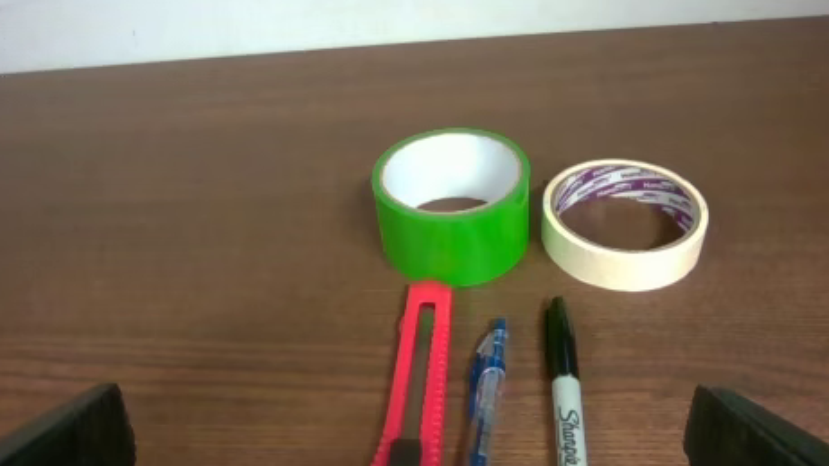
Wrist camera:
Input: In the camera image, if the gripper moves a little to the left, is it moving away from or toward the tan tape roll?
Output: Away from.
Input: Say someone nudges the tan tape roll straight toward the middle of the picture. Would it slide right or left?
Output: Left.
